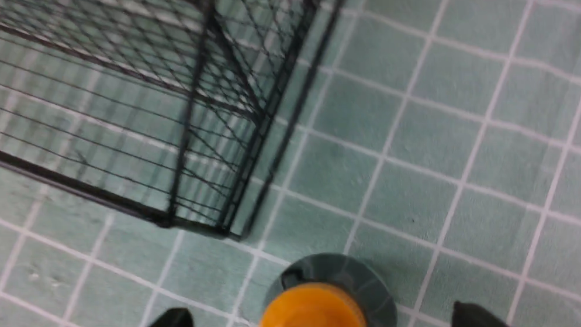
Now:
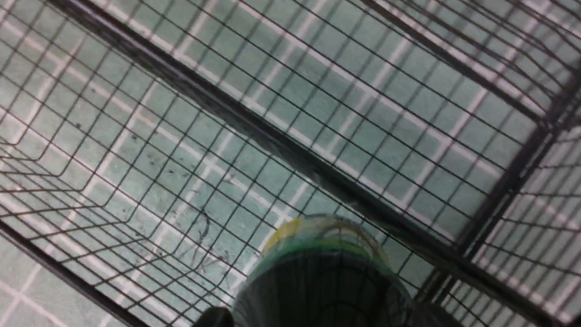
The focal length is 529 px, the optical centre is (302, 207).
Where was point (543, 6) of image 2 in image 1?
out of view
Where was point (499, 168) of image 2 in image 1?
[308, 61]
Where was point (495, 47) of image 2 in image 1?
out of view
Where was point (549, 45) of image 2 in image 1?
out of view
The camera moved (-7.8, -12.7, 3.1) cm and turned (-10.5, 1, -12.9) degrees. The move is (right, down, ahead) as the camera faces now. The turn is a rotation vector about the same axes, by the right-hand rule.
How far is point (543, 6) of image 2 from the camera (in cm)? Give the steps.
Same point in image 1: out of view, so can't triangulate
Depth by eye ~ 27.7 cm
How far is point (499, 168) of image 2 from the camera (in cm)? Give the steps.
Same point in image 1: (308, 61)
Lens distortion: small
Corrected for the turn = (308, 61) rotated by (10.5, -1, 12.9) degrees = (345, -45)
Parallax in y = -45 - 168 = -213 px
Pixels from centre = -45 - 207 = -252 px
Depth = (focal length * move down - pixels from centre * move ahead) / parallax = (529 * (-12.7) - (-252) * 3.1) / (-213) = (-6718.3 - (-781.2)) / (-213) = -5937.1 / (-213) = 27.9 cm
